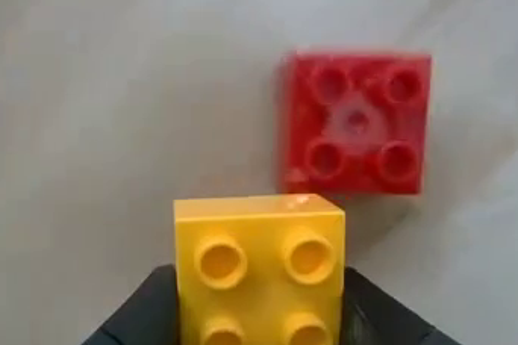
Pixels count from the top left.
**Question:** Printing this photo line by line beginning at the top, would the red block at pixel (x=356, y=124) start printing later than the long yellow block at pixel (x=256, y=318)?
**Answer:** no

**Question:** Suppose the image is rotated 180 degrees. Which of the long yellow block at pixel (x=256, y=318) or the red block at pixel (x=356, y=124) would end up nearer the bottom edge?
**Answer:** the red block

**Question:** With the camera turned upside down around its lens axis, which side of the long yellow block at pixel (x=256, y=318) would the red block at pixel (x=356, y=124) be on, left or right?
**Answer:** left

